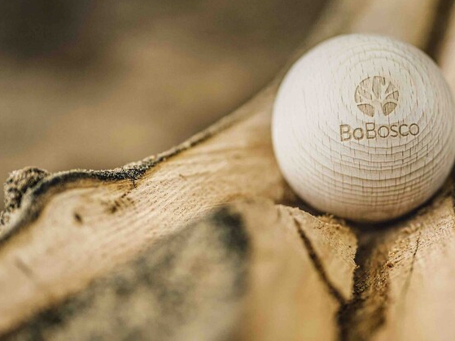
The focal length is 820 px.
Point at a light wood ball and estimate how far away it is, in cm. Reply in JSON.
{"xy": [365, 127], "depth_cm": 21.3}
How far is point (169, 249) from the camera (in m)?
0.192
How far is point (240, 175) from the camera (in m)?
0.238
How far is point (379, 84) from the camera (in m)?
0.213
